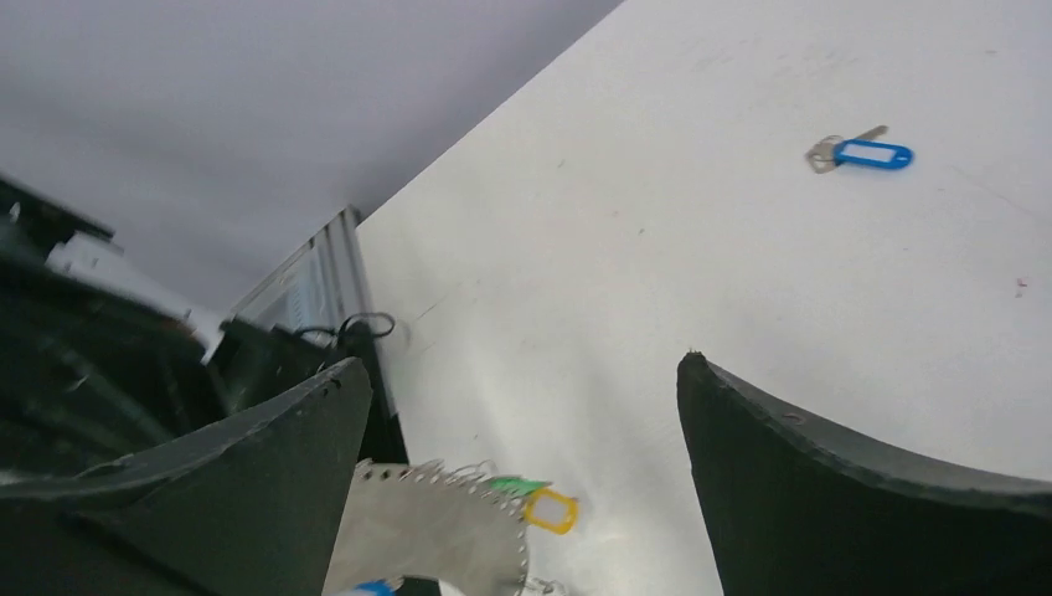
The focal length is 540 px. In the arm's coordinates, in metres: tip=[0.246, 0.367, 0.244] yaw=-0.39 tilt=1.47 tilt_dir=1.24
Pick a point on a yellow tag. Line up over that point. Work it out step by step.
Yellow tag: pixel (550, 512)
Spot straight below the gripper: (727, 512)
Gap right in the image ≈ -0.117 m
Gap up in the image ≈ 0.013 m
Image right, in the arm's axes = (cos(yaw), sin(yaw)) = (cos(-0.39), sin(-0.39)) = (0.925, -0.380)
Image up, in the arm's axes = (-sin(yaw), cos(yaw)) = (0.380, 0.925)
Move = gap right × image right + gap up × image up = -0.117 × (0.925, -0.380) + 0.013 × (0.380, 0.925) = (-0.103, 0.056) m
Target = tip + move = (0.246, 0.367) + (-0.103, 0.056) = (0.143, 0.423) m
Distance to move = √((-0.103)² + 0.056²) = 0.117 m
Already lined up (within 0.02 m)? 0.117 ≥ 0.02, so no
